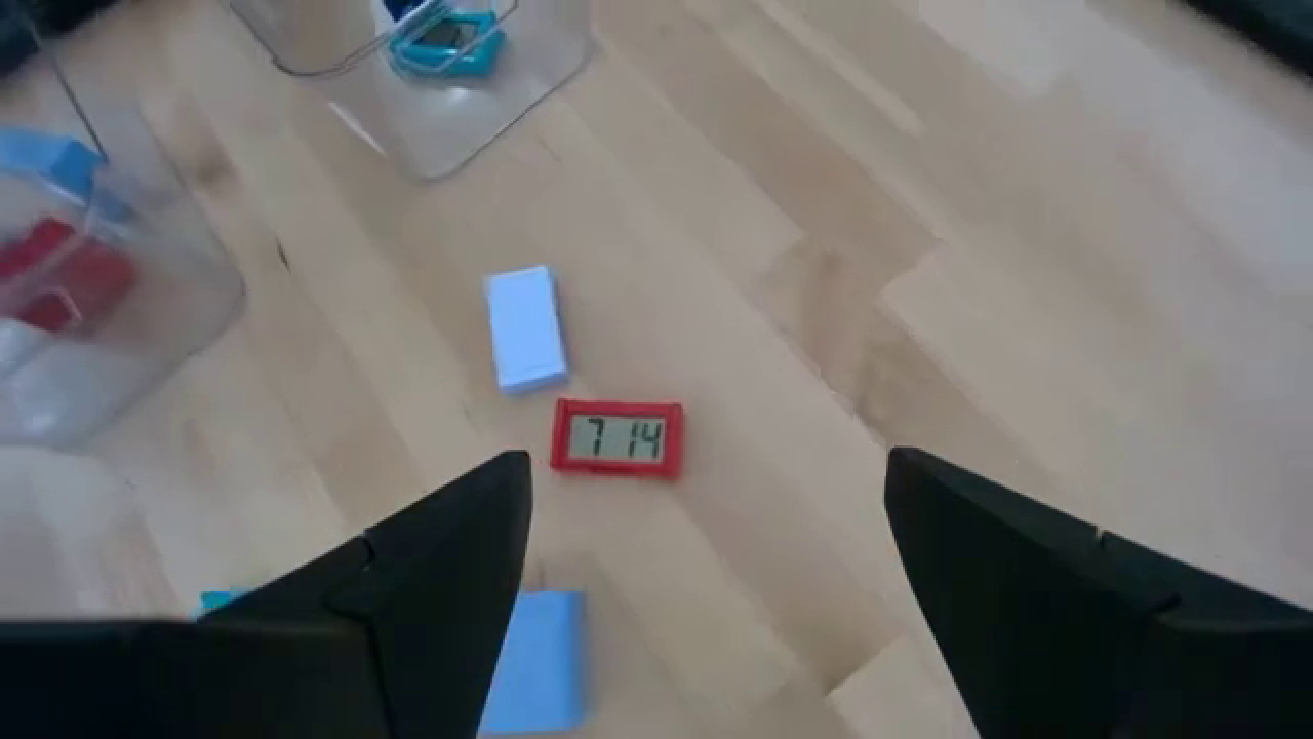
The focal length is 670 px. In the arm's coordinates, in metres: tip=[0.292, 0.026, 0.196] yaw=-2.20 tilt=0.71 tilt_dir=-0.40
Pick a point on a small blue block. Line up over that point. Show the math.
Small blue block: pixel (522, 290)
Going straight down, the gripper lands at: (761, 552)
Offset right in the picture ≈ -0.118 m
Offset up in the picture ≈ 0.133 m
Picture right, in the arm's axes = (cos(yaw), sin(yaw)) = (cos(-2.20), sin(-2.20)) = (-0.589, -0.808)
Picture up, in the arm's axes = (-sin(yaw), cos(yaw)) = (0.808, -0.589)
Move = offset right × picture right + offset up × picture up = -0.118 × (-0.589, -0.808) + 0.133 × (0.808, -0.589) = (0.177, 0.017) m
New position = tip + move = (0.292, 0.026) + (0.177, 0.017) = (0.469, 0.043) m
Distance to move = √(0.177² + 0.017²) = 0.178 m
Lined up before the move (within 0.02 m)? 0.178 ≥ 0.02, so no
